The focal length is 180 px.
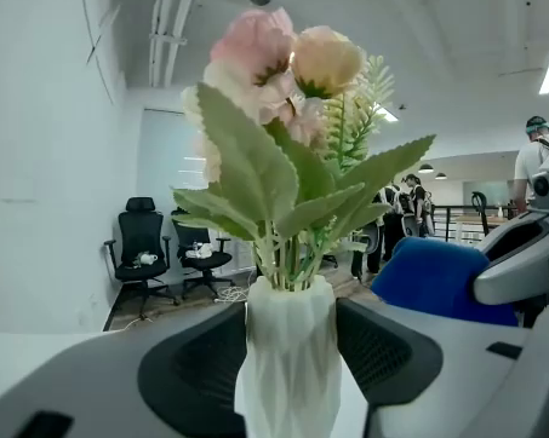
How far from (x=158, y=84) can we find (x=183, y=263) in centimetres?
244.7

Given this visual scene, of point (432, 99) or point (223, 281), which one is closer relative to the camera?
point (223, 281)

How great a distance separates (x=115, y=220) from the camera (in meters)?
1.81

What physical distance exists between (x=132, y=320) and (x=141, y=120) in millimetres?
2348

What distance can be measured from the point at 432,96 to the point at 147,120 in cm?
551.9

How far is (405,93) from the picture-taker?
304.5 cm

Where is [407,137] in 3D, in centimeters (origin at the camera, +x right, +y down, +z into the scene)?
(357.2, -220.3, 396.4)

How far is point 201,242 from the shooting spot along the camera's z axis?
92.58 inches

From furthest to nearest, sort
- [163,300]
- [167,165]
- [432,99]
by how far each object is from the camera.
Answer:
[432,99] > [167,165] > [163,300]

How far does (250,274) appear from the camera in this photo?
2757mm

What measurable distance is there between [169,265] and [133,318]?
0.67 meters

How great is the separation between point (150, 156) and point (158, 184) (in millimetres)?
380

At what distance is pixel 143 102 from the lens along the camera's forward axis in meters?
1.93

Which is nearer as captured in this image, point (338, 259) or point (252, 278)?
point (252, 278)

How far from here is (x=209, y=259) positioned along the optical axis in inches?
83.45

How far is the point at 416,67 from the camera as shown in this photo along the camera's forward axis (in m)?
2.31

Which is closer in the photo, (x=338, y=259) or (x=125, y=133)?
(x=125, y=133)

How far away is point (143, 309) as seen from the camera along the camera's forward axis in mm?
1556

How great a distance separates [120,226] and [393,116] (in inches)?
191.93

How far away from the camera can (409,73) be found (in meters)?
2.51

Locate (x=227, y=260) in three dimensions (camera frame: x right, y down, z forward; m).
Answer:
(-0.568, 0.502, 2.153)

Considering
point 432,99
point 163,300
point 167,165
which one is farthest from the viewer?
point 432,99

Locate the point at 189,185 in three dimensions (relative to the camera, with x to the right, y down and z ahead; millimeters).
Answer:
(-1175, -454, 2403)
